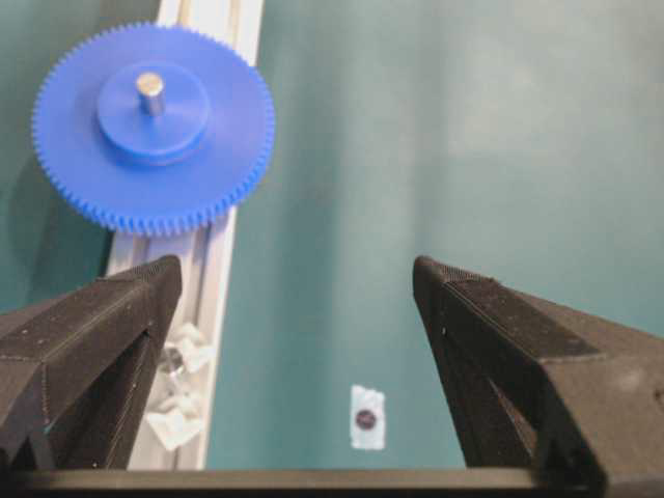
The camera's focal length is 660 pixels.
The thin metal pin at [151, 92] has a depth from the camera of 305mm.
Between pixel [33, 443] and pixel [579, 204], the one that comes first in depth is pixel [33, 443].
The camera sees pixel [496, 282] at a depth of 135mm.
The picture puts pixel [425, 264] at a depth of 155mm.
Measured from the camera, the closer of pixel [121, 42] and pixel [464, 72] is pixel [121, 42].
